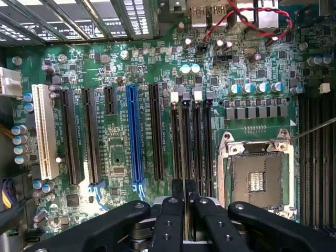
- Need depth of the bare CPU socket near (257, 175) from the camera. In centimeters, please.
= 20.4
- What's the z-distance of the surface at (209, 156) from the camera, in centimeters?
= 19.9
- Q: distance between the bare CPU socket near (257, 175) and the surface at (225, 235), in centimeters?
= 14.3
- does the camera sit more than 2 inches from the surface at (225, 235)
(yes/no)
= yes
